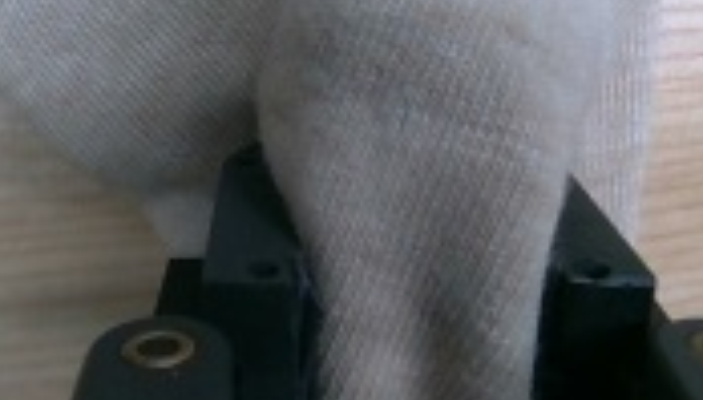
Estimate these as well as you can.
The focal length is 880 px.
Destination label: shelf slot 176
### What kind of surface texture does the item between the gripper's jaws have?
Fine ribbed knit

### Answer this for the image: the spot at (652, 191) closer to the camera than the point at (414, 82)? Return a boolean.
false

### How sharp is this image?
It is rather soft and blurry, with little fine detail.

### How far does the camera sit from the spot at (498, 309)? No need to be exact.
Around 81 millimetres.

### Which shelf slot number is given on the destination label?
Slot 176

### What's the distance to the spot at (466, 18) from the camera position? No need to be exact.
76 millimetres from the camera.

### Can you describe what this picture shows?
A close-up of a black gripper with a piece of grayish knit fabric between its jaws, above a light wood-grain surface.

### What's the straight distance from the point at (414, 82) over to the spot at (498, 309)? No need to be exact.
It comes to 22 millimetres.

